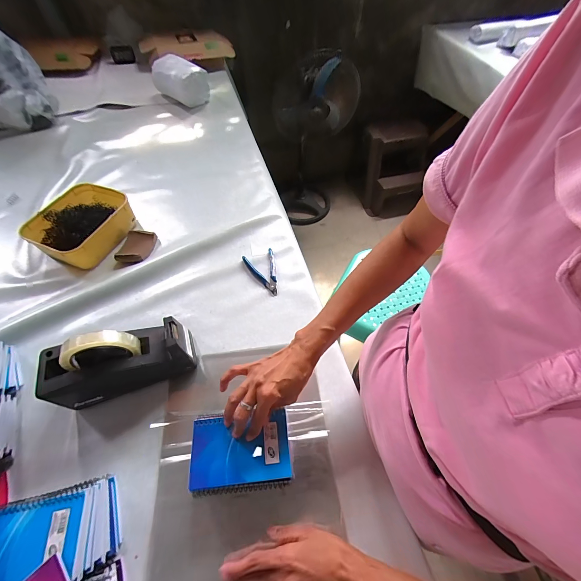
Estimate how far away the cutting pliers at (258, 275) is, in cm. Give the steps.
Opposite edges: (242, 256), (276, 295)
Real span across the line of sight ≈ 11.2 cm
Span in the image = √((276 − 242)² + (295 − 256)²) = 52 px
Focal length ≈ 280 px
Distance = focal length × real span ÷ span in the image = 280 × 11.2 ÷ 52 = 60.3 cm
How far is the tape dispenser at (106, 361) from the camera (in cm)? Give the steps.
Opposite edges: (35, 387), (194, 346)
Real span across the line of sight ≈ 26.3 cm
Span in the image = √((194 − 35)² + (387 − 346)²) = 164 px
Distance = focal length × real span ÷ span in the image = 280 × 26.3 ÷ 164 = 44.9 cm
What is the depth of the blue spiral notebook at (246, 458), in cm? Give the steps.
Opposite edges: (190, 452), (290, 451)
Real span across the line of sight ≈ 13.6 cm
Span in the image = √((290 − 190)² + (452 − 451)²) = 100 px
Distance = focal length × real span ÷ span in the image = 280 × 13.6 ÷ 100 = 38.1 cm
